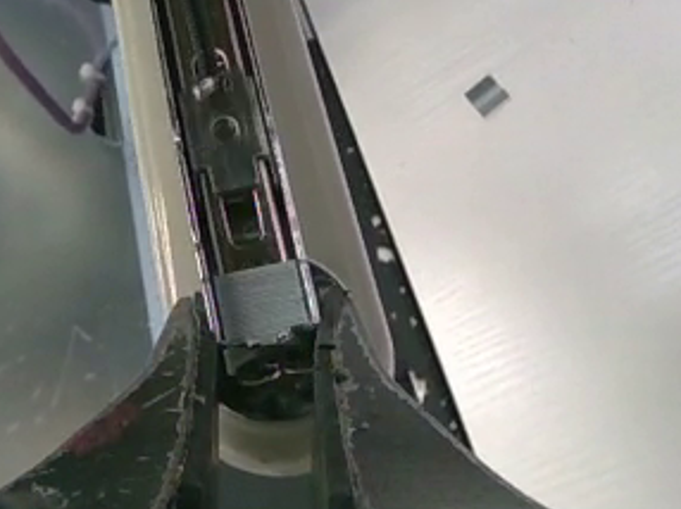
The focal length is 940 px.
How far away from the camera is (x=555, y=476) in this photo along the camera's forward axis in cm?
33.7

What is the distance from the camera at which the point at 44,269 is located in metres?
0.52

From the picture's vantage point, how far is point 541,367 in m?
0.36

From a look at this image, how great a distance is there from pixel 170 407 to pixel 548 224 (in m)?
0.30

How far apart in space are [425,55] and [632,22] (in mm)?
99

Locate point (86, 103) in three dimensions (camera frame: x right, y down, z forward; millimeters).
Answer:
(-154, -92, 554)

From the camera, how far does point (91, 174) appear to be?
0.54m

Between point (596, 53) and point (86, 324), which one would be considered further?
point (86, 324)

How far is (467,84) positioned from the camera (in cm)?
42.8

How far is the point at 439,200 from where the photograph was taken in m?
0.41

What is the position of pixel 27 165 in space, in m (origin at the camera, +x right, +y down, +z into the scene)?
(-0.197, -0.056, 0.576)

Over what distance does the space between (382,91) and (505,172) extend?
87 millimetres

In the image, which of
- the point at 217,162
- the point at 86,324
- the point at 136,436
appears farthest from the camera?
the point at 86,324

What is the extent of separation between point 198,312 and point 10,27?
0.60 metres

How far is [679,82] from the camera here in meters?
0.37

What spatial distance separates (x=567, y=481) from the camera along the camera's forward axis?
334 mm

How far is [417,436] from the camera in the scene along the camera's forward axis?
3.61 inches

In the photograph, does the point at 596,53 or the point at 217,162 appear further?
the point at 596,53

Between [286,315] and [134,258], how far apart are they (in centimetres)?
36.8

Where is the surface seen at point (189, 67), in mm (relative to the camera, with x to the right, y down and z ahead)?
(-25, -31, 153)

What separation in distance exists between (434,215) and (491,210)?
0.03 m

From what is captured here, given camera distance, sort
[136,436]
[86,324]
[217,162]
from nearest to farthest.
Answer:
[136,436]
[217,162]
[86,324]
